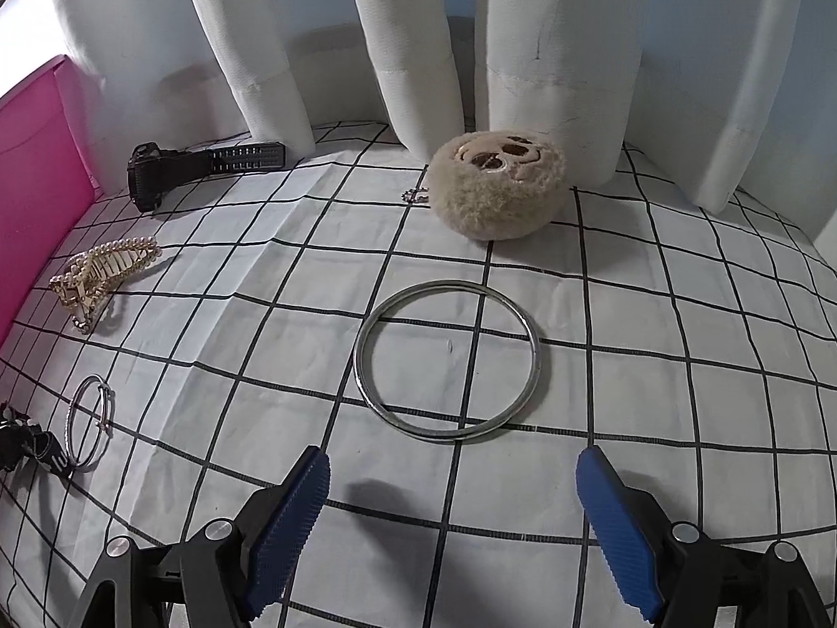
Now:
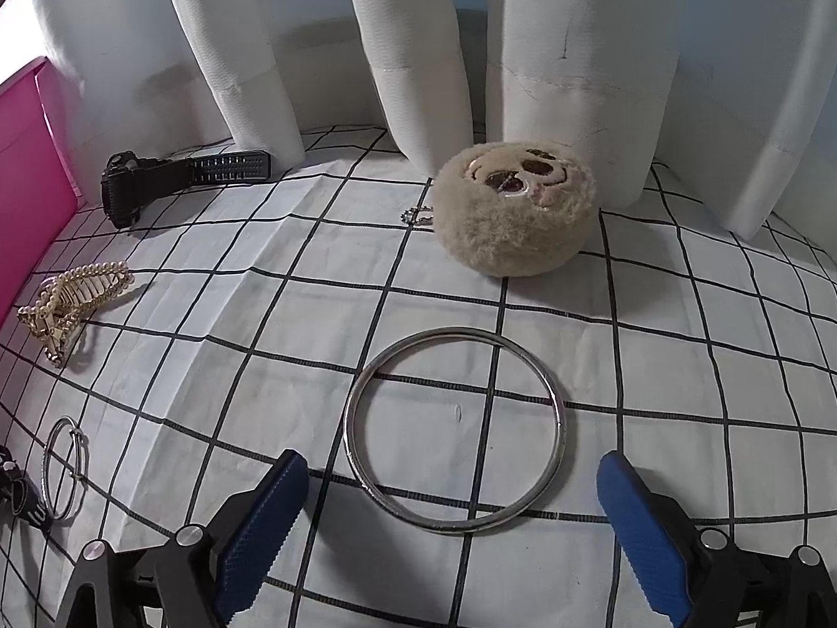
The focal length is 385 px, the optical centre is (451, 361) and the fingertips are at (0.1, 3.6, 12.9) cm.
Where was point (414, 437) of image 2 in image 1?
[412, 365]
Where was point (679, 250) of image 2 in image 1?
[648, 222]
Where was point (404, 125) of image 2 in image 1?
[403, 119]
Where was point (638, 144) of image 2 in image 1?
[608, 131]
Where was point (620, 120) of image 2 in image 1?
[589, 110]
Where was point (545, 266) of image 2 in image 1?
[522, 230]
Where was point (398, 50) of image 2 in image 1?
[398, 55]
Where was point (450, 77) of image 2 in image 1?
[444, 77]
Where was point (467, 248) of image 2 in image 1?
[457, 215]
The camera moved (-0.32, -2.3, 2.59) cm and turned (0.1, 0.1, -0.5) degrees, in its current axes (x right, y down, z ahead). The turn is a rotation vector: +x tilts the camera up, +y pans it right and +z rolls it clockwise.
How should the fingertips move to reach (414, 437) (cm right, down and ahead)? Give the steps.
Match in image 1: (412, 365)
Lens distortion: small
Corrected for the turn = (412, 365) rotated by (-0.1, -0.1, 0.5) degrees = (411, 365)
Disparity in y = 365 - 437 = -72 px
Pixels from centre = 365 - 361 = 4 px
Depth = (focal length * move down - pixels from centre * move ahead) / disparity = (385 * (-2.3) - 4 * 2.59) / (-72) = (-885.5 - 10.36) / (-72) = -895.86 / (-72) = 12.4 cm
Right of the camera = (x - centre x) * depth / focal length = (414 - 451) * 12.4 / 385 = -1.2 cm
Down from the camera = (y - centre y) * depth / focal length = (437 - 361) * 12.4 / 385 = 2.4 cm
From the fingertips = (right, down, depth) - fingertips = (-1.2, 2.4, 12.4) - (0.1, 3.6, 12.9) = (-1.3, -1.2, -0.5) cm
Between the fingers? maybe
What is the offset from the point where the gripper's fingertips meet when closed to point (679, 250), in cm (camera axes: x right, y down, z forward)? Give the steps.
Match in image 1: (648, 222)
Lens distortion: too large to triangulate
Depth: about 17.3 cm
Right of the camera: about 12.1 cm
Down from the camera: about -5.9 cm
From the fingertips = (right, down, depth) - fingertips = (12.1, -5.9, 17.3) - (0.1, 3.6, 12.9) = (12.0, -9.5, 4.4) cm
Between the fingers? no
